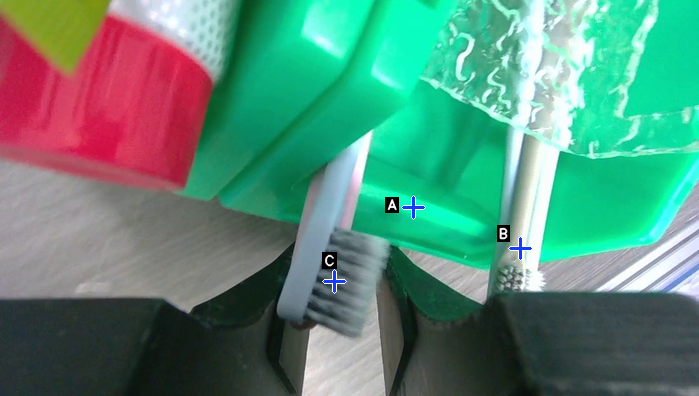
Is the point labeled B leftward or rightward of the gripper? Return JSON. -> {"answer": "right"}
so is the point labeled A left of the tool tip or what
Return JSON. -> {"answer": false}
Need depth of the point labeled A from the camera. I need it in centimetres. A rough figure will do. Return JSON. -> {"answer_cm": 11}
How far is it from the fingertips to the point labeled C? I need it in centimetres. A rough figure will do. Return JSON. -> {"answer_cm": 6}
